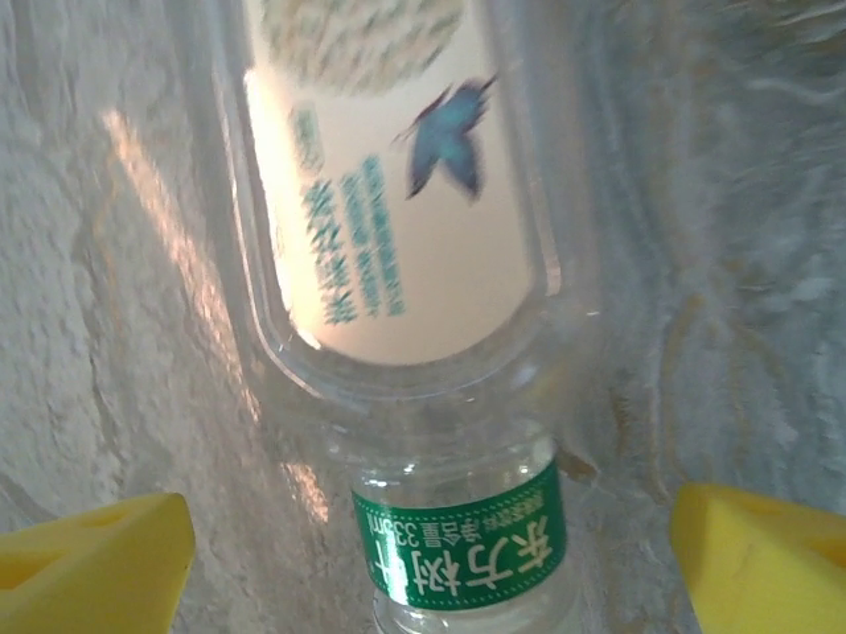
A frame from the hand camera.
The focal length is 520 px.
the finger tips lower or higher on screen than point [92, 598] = higher
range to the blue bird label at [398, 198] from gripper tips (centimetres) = 5.8
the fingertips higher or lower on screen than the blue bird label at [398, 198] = lower
